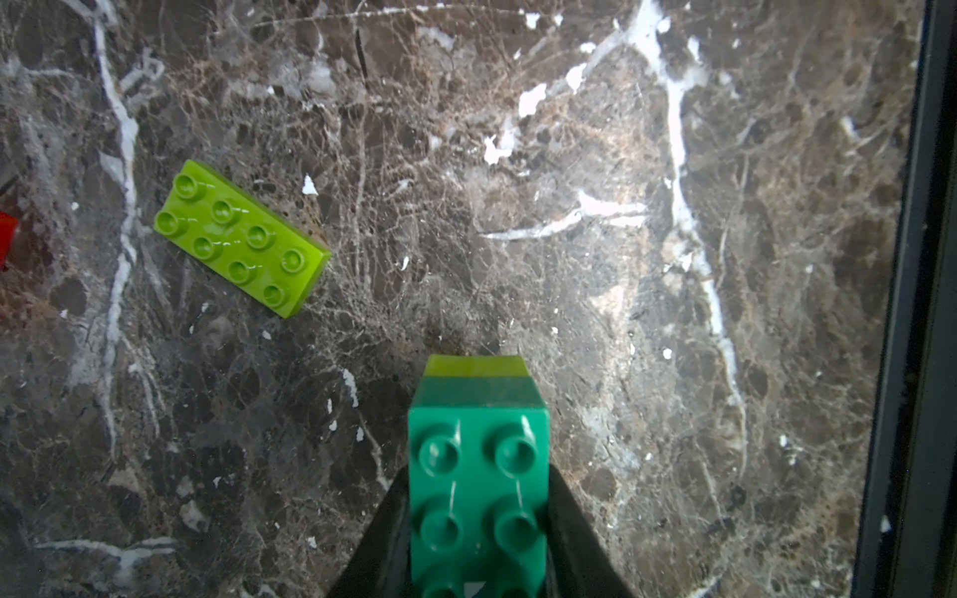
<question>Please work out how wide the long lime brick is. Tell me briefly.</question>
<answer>That'd be about 0.033 metres.</answer>
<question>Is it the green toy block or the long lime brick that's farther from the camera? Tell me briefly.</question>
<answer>The long lime brick sits farther back.</answer>
